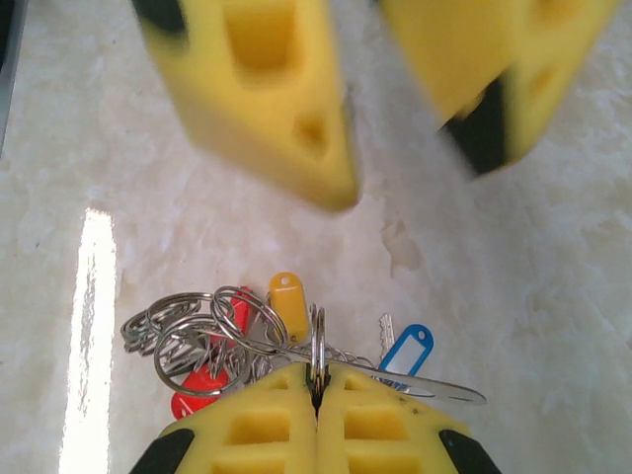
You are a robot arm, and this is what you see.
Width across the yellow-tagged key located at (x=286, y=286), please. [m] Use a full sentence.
The span of the yellow-tagged key located at (x=286, y=286) from edge to edge is 0.019 m.
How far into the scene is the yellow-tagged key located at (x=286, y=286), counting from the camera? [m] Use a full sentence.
The yellow-tagged key located at (x=286, y=286) sits 0.253 m from the camera.
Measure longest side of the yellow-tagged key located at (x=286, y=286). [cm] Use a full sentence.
The overall length of the yellow-tagged key located at (x=286, y=286) works out to 4.6 cm.
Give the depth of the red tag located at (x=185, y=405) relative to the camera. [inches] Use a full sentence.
In this image, the depth of the red tag located at (x=185, y=405) is roughly 8.8 in.
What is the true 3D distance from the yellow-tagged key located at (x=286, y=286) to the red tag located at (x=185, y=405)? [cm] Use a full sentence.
The straight-line distance between the yellow-tagged key located at (x=286, y=286) and the red tag located at (x=185, y=405) is 9.1 cm.
